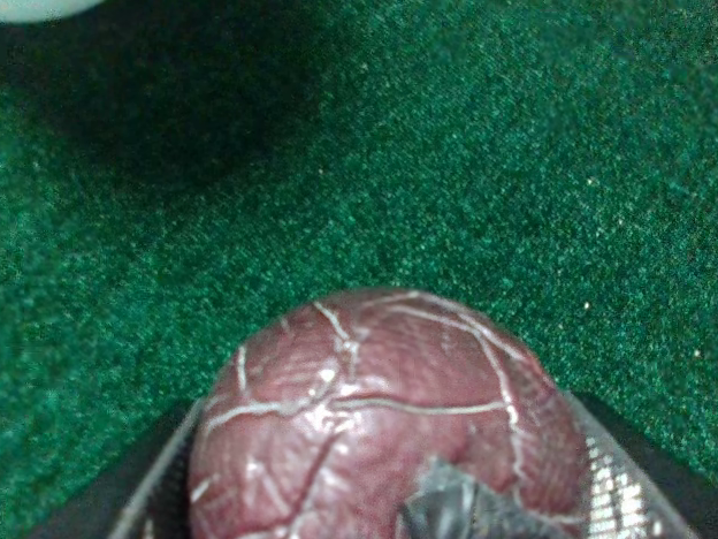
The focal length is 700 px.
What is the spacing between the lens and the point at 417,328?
9.0 centimetres

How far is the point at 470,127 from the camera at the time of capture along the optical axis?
156mm

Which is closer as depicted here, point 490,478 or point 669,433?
point 490,478

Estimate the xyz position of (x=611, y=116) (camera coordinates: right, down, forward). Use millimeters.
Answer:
(56, -34, 158)

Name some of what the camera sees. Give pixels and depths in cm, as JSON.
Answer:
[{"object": "dark maroon round ball", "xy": [379, 429], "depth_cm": 8.1}]

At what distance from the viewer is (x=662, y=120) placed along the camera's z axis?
15.8 centimetres

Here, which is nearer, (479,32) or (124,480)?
(124,480)

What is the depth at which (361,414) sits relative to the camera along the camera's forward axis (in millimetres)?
82

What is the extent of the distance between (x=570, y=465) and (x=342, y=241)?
0.249ft

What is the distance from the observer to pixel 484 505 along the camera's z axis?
0.08 metres

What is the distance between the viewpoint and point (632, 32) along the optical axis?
161mm

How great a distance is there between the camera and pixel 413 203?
0.15 m

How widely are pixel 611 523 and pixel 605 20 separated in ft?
0.39

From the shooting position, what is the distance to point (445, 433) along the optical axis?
0.08 m

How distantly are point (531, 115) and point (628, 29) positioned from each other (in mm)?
31

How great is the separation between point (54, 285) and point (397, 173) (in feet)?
0.25

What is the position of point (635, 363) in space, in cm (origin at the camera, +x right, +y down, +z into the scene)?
(5.9, 2.0, 15.0)
